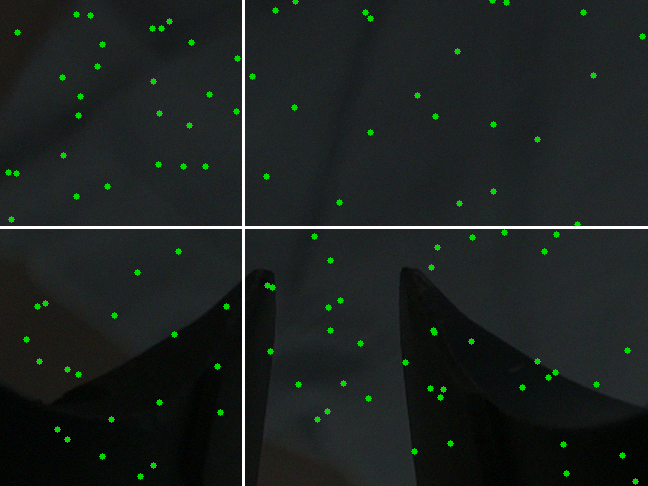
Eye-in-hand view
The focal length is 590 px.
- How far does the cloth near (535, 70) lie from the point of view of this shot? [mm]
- 230 mm
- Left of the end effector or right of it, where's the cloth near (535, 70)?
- right
